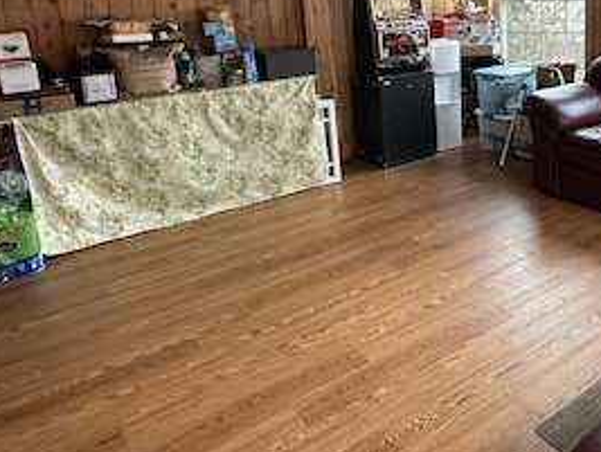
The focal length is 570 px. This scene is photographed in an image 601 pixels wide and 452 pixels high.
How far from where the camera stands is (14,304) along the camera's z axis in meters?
3.27

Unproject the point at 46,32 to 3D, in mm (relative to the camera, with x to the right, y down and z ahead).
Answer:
(-1502, -1244, 3906)

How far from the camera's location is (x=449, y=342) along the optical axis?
233cm

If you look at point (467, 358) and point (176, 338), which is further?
point (176, 338)

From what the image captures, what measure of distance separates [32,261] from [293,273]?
1.40 metres

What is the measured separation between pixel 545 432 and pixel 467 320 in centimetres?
68

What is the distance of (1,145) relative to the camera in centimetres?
402

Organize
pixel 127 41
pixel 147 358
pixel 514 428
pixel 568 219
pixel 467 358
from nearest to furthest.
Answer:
1. pixel 514 428
2. pixel 467 358
3. pixel 147 358
4. pixel 568 219
5. pixel 127 41

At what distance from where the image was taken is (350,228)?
11.5ft

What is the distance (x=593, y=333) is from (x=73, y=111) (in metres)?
2.97

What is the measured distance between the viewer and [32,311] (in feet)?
10.4

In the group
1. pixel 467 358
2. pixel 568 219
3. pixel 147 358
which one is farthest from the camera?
pixel 568 219

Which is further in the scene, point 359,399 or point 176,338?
point 176,338

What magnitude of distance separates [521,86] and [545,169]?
108cm

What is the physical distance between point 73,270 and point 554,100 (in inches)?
115

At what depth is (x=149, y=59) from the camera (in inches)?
147

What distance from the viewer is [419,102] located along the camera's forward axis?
4437 millimetres

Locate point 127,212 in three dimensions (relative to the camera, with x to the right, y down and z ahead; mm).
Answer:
(-959, -136, 3881)

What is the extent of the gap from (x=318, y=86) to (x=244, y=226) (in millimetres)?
1437

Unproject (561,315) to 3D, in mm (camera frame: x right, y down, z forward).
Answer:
(1113, 387, 2345)

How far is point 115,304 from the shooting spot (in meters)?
3.09

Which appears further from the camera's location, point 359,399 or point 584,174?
point 584,174

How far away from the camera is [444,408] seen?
203 centimetres
